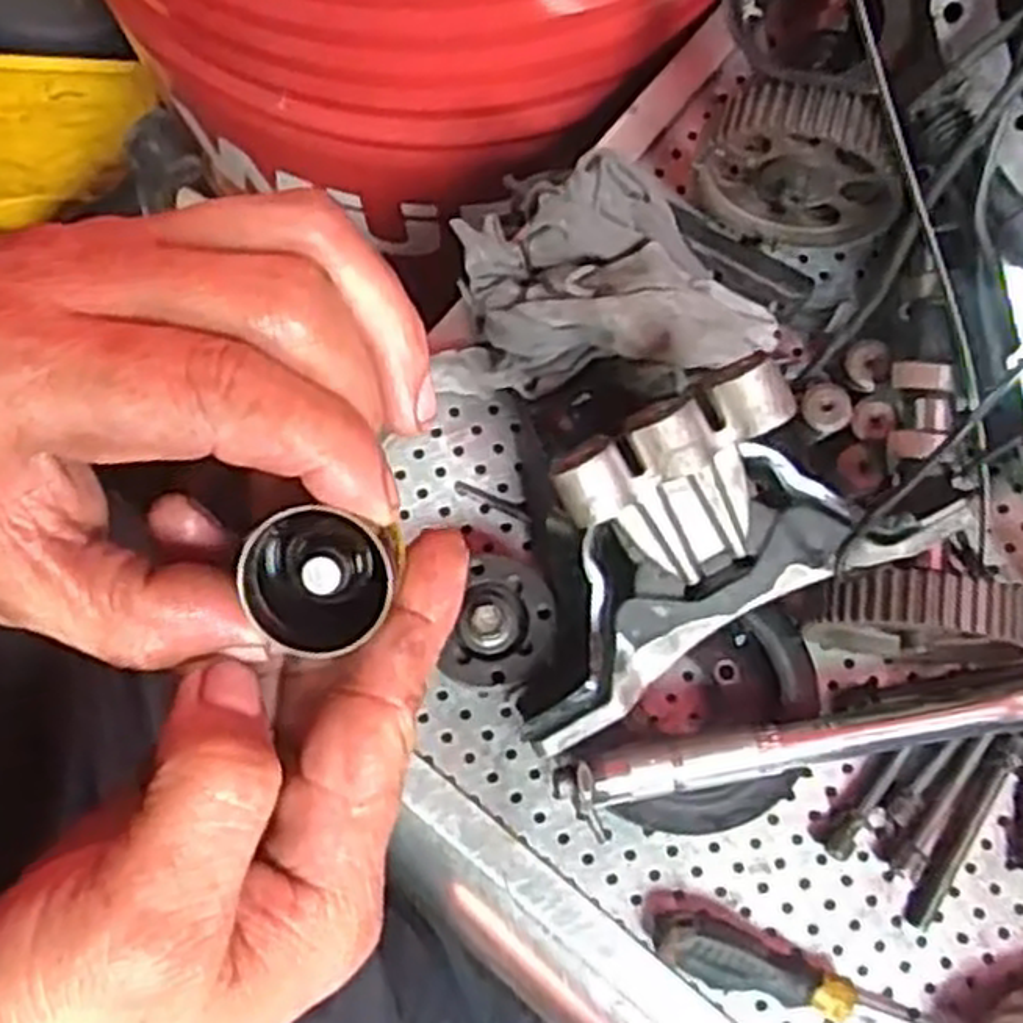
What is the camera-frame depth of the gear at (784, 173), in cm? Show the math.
Opposite edges: (693, 163), (895, 163)
Physical span parallel to the image plane ≈ 11.0 cm
Apparent span = 895 - 693 = 202 px
Focal length ≈ 1090 px
Depth = focal length · physical span / apparent span = 1090 · 11.0 / 202 = 59.4 cm
